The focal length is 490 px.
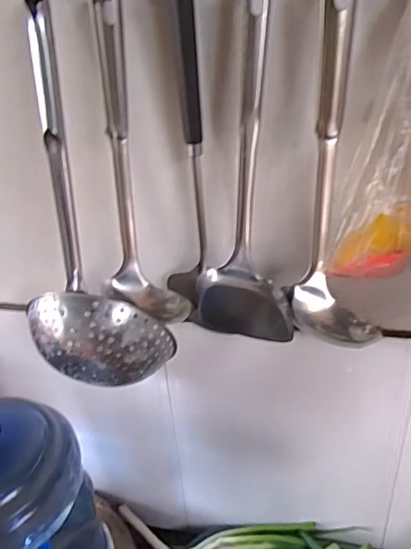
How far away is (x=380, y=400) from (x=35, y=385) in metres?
0.458

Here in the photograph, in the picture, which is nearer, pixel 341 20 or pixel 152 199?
pixel 341 20

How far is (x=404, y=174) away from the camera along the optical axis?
0.403 m

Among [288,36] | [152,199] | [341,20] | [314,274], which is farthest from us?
[152,199]

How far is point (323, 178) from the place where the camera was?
419 millimetres

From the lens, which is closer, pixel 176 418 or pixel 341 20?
pixel 341 20

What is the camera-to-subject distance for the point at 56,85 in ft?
1.390

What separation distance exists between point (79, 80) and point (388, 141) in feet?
0.934

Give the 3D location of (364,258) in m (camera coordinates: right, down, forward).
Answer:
(0.139, -0.014, 0.435)

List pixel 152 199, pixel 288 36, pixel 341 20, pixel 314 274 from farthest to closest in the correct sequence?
pixel 152 199 > pixel 314 274 > pixel 288 36 > pixel 341 20

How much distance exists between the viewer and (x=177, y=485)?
0.756 meters

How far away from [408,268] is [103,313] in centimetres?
31.1

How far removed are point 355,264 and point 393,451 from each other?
314 millimetres

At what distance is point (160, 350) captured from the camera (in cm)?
53.7

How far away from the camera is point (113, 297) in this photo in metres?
0.518

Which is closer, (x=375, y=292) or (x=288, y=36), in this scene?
(x=288, y=36)

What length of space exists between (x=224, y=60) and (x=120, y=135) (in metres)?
0.115

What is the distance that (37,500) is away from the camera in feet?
1.628

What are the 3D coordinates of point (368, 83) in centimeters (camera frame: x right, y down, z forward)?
(13.6, -15.9, 40.7)

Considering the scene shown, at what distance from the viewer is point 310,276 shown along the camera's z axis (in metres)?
0.462

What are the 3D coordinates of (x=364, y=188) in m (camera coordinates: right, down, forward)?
(0.132, -0.072, 0.409)

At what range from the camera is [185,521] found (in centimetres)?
78.5

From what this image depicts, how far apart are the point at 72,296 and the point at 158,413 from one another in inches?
10.19
